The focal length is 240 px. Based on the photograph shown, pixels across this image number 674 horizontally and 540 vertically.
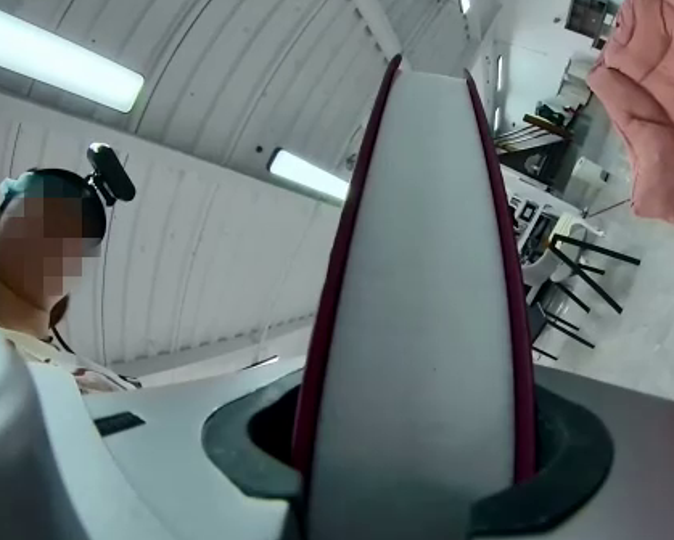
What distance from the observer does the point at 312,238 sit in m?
3.27

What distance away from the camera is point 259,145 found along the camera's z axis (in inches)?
79.35

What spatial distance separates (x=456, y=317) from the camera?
7.0 cm

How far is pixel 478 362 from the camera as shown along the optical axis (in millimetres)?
64

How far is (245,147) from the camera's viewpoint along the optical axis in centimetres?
193.3

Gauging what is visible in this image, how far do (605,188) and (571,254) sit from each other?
187.4 cm

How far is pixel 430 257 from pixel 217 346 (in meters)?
3.35

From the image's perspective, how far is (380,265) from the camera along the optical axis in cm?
8.0

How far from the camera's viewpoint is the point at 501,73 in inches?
149.23

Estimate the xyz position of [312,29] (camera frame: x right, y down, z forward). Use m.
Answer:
(-0.347, -2.027, 1.550)

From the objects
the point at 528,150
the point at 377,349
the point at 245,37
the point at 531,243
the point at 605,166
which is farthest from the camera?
the point at 528,150

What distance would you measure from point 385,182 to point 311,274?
3.65 metres

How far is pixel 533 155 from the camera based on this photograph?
389.8cm

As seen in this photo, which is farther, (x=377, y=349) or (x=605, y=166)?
(x=605, y=166)

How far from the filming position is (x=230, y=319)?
2.96 meters

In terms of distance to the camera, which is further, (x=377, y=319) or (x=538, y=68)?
(x=538, y=68)

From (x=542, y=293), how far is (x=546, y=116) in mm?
5088

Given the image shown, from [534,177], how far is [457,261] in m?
5.95

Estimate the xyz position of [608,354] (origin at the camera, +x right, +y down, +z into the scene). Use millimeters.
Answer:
(1575, 607, 878)

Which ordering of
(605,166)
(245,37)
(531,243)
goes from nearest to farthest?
1. (245,37)
2. (605,166)
3. (531,243)

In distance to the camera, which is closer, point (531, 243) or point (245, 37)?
point (245, 37)

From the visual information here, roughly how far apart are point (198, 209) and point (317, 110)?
4.770 feet

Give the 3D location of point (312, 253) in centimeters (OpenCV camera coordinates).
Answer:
(-33.9, -23.1, 345.4)
